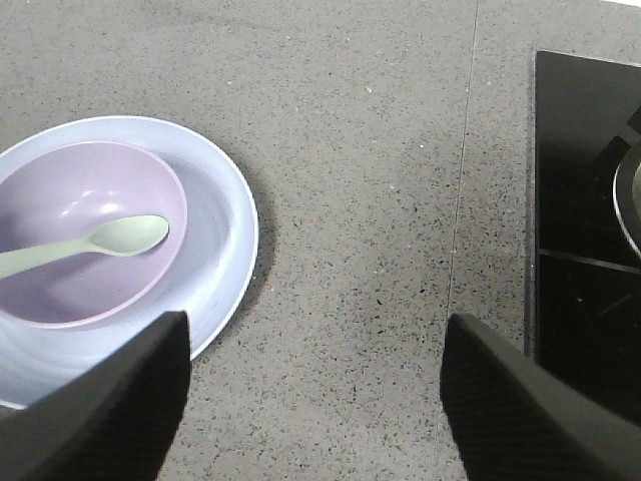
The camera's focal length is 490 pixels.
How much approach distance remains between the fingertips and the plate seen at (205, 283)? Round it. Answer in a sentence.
In the gripper's forward direction, the gap from the tips to the plate seen at (205, 283) measures 20 centimetres.
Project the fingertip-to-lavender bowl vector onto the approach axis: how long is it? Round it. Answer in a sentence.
Along the gripper's pointing direction, the lavender bowl lies ahead of the fingertips by 25 centimetres.
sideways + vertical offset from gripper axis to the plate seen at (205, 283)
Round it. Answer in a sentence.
In the gripper's frame, pointing the fingers straight at the plate seen at (205, 283) calls for a shift of 8 centimetres to the left and 9 centimetres down.
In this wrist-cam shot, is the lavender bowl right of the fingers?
No
